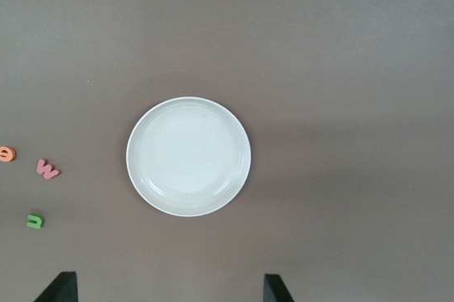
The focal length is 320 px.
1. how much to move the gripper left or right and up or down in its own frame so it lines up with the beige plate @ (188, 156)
right by 0.2 inches / up by 1.3 inches
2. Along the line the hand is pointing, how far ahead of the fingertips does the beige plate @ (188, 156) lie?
approximately 14.4 inches
